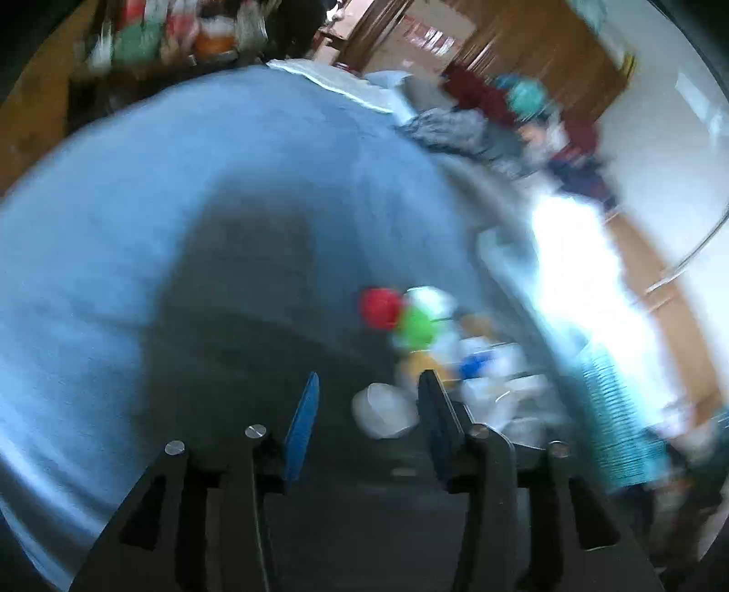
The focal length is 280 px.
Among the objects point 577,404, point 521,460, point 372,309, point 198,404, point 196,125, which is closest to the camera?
point 521,460

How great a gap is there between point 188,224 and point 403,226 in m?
0.231

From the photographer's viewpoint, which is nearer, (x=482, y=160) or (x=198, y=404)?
(x=198, y=404)

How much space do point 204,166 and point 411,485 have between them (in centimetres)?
28.9

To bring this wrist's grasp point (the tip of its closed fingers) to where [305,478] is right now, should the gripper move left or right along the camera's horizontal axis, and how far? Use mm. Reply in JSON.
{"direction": "left", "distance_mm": 28}

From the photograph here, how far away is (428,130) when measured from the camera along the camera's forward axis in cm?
65.5

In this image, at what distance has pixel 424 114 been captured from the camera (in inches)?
26.14

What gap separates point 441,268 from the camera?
11.99 inches

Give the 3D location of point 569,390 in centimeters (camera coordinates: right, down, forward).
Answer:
(31.9, 12.9, 33.7)

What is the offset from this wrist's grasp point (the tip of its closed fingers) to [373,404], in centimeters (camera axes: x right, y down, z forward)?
(0.5, 1.8, 1.5)

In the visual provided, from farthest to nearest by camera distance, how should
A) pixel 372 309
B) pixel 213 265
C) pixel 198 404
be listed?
pixel 372 309, pixel 213 265, pixel 198 404

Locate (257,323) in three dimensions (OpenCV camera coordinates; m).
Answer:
(-0.060, 0.009, 0.148)

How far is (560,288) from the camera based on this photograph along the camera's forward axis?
59.5 cm

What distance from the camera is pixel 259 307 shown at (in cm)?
15.5

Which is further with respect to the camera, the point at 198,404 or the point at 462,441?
the point at 198,404

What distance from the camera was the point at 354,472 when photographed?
125 millimetres

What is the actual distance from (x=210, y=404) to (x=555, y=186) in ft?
6.012

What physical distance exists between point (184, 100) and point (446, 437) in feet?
1.473

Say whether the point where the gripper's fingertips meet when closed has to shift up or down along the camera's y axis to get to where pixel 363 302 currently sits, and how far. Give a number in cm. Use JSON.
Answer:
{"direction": "up", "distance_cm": 3.8}

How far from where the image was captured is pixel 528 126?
1.314 meters

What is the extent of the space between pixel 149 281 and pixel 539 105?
7.014 feet

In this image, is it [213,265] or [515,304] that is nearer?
[213,265]

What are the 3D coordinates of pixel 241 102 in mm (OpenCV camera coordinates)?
(-185, -307, 304)

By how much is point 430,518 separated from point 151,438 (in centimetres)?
15.1

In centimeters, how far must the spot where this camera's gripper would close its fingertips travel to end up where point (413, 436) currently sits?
5.8

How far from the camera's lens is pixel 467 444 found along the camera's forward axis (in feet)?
0.247

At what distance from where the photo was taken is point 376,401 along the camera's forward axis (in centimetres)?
14.7
